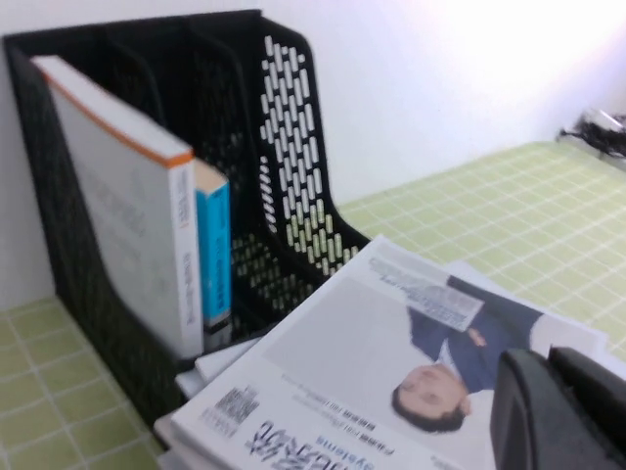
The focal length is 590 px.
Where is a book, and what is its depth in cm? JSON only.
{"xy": [133, 168], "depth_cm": 36.8}
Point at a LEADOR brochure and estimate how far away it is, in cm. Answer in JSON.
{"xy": [375, 377], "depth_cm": 42.8}
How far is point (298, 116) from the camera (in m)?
0.63
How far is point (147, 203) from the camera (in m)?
0.38
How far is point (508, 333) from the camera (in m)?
0.49
